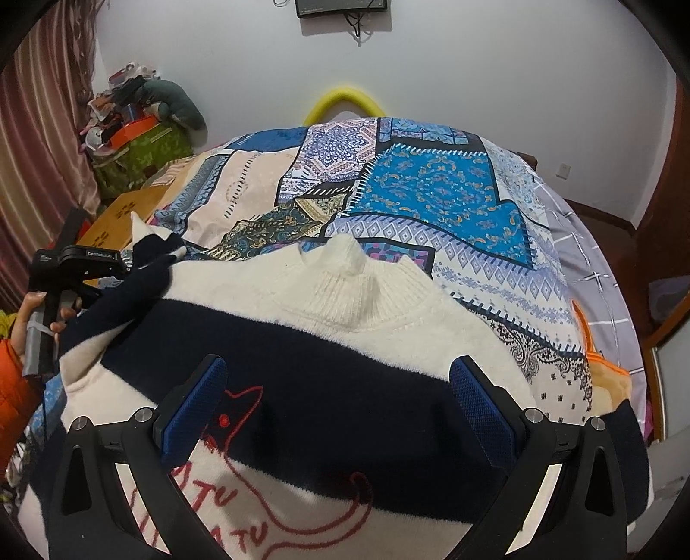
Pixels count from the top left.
what is distance between the spot at pixel x=168, y=160 and the spot at pixel x=449, y=217
(in cm)
Answer:
153.5 cm.
Compute the depth of the spot at pixel x=461, y=472 in camera coordinates. (in cm)
Answer:
12.1 cm.
Compared to the spot at pixel x=232, y=206, how much farther from the lens is the spot at pixel x=355, y=103? (in cm)
Answer:
59.2 cm.
Looking at this photo, what's the depth of the spot at pixel x=449, y=217? (in cm)
Answer:
31.5 cm.
